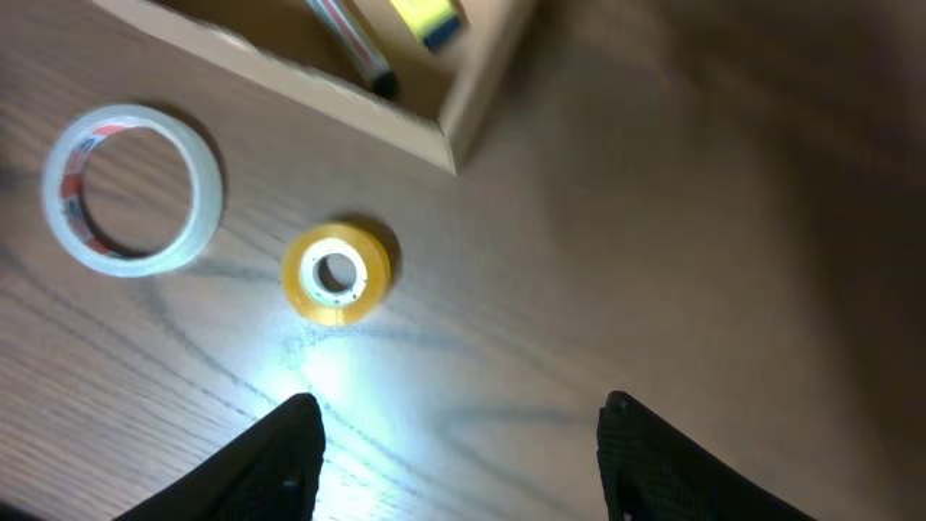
Hey, how wide's the yellow tape roll located at x=333, y=308?
A: 0.057 m
B: 0.033 m
A
